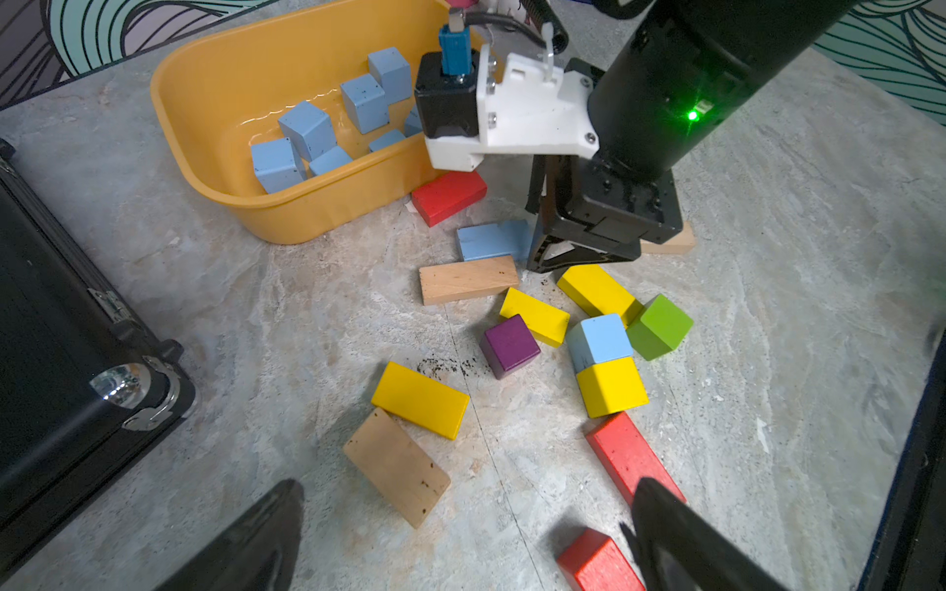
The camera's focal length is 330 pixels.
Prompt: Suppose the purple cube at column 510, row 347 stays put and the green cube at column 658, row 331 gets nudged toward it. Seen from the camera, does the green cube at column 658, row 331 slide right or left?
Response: left

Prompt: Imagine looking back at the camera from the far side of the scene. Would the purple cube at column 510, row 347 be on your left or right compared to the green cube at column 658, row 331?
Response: right

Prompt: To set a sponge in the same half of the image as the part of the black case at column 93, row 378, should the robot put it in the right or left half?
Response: left

